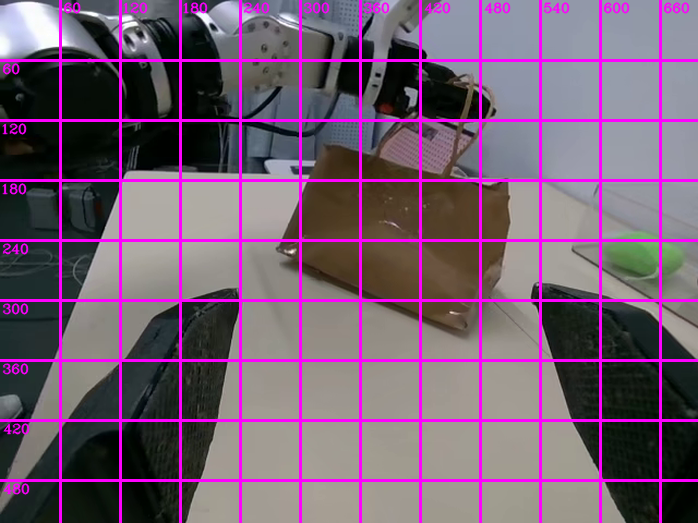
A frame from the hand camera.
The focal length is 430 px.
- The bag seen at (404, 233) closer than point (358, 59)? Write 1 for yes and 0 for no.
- 0
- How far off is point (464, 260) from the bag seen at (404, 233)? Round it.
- Roughly 2 inches
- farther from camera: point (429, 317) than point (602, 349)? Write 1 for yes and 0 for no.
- 1
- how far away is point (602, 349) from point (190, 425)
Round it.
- Roughly 3 inches
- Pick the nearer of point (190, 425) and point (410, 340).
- Point (190, 425)
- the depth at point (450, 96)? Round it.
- Roughly 14 inches
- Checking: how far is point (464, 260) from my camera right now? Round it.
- Roughly 15 inches
